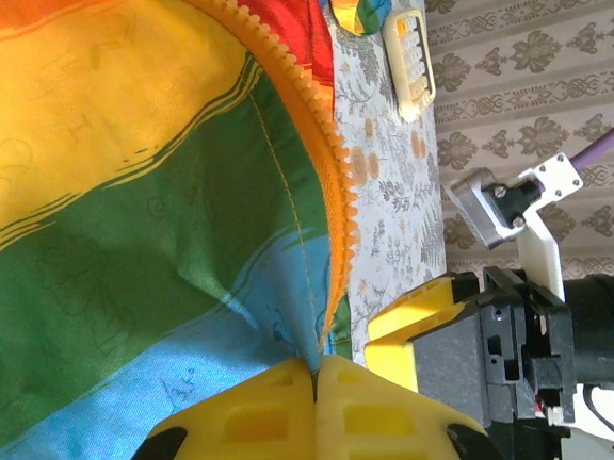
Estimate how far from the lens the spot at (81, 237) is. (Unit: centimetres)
Maybe 14.3 cm.
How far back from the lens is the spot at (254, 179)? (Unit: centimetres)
Depth: 15.6 cm.
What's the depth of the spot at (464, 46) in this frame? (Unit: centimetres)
Maybe 71.6 cm.
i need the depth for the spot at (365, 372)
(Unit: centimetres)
I'd estimate 8.2 cm.
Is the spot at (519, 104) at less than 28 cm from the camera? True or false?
false
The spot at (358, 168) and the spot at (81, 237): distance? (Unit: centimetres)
roughly 28.8 cm
